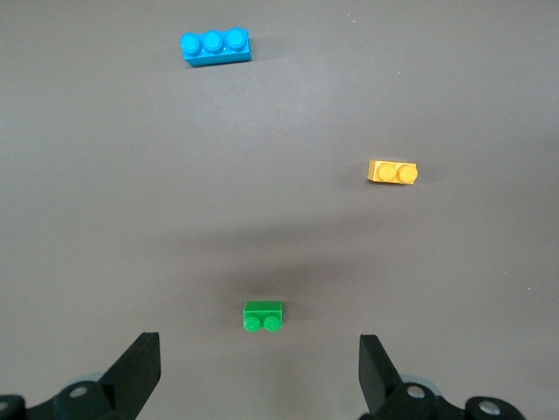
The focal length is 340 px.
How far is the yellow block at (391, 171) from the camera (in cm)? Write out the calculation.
Physical size ≈ 7.0 cm
Endpoints: (369, 170), (418, 174)
Size in pixels = √((418 − 369)² + (174 − 170)²) = 49 px
Depth = focal length × physical size ÷ size in pixels = 340 × 7.0 ÷ 49 = 48.6 cm
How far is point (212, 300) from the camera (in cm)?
58.4
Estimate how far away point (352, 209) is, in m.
0.557
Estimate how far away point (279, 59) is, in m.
0.512
